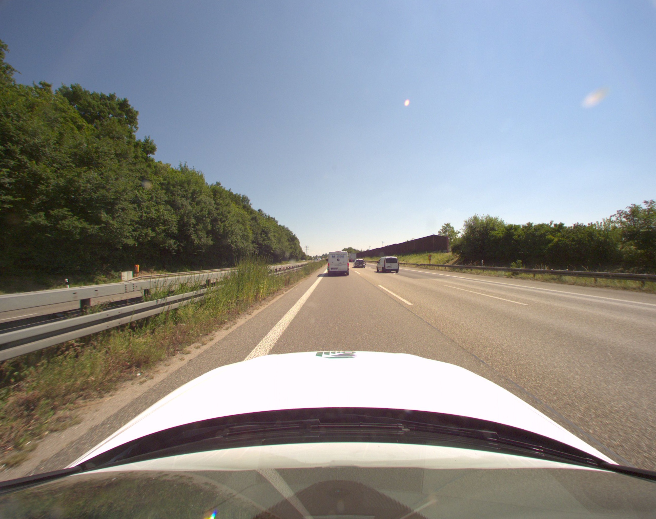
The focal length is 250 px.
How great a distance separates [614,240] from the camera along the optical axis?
16018mm

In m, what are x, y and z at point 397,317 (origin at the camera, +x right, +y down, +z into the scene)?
(1.74, 1.55, 6.53)

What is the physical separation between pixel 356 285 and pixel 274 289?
504cm

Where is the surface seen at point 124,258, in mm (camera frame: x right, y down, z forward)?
(-25800, 15, 30463)

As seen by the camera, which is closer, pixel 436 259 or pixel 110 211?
pixel 110 211

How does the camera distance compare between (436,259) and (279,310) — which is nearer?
(279,310)

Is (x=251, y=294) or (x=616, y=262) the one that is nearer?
(x=251, y=294)

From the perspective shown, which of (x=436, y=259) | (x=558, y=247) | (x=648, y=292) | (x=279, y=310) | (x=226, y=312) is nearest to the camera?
(x=226, y=312)

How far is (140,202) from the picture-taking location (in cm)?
3106

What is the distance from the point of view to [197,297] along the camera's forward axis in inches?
247

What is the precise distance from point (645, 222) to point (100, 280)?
44306 millimetres

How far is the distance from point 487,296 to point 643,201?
514 inches

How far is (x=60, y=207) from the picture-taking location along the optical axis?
22499mm

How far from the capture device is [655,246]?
12892mm

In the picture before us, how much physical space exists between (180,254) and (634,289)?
49.8m

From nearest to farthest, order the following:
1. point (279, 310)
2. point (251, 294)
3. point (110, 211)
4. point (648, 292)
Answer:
point (279, 310) < point (251, 294) < point (648, 292) < point (110, 211)

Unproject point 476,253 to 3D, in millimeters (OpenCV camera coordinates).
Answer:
(17199, -591, 29351)

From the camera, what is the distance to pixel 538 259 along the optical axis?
69.2 ft

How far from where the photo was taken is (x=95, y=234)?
2374 cm

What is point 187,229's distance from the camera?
39145 mm

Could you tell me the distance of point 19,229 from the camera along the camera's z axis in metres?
18.8

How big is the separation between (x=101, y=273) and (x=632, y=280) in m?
44.5

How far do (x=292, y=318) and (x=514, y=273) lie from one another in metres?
19.5
